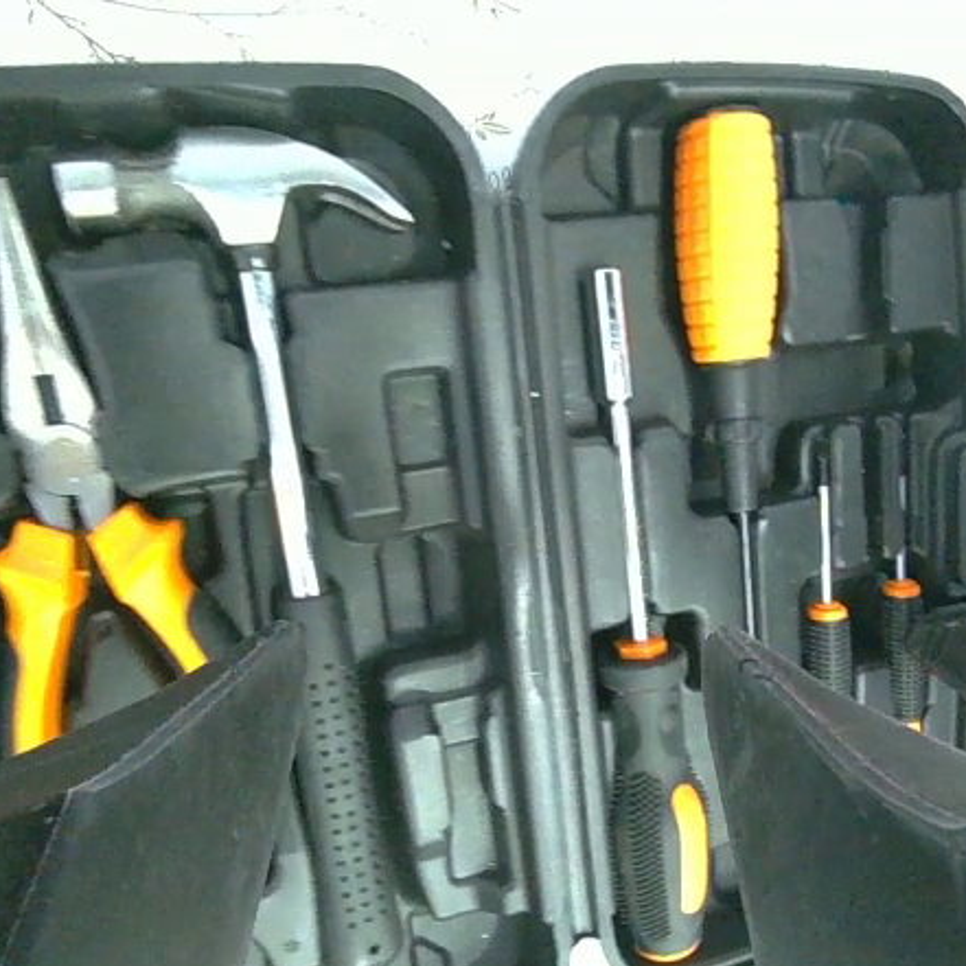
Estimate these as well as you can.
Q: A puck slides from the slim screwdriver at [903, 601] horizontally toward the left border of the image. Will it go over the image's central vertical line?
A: yes
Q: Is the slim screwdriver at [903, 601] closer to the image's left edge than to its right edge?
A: no
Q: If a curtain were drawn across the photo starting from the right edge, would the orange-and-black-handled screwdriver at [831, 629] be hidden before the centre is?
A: yes
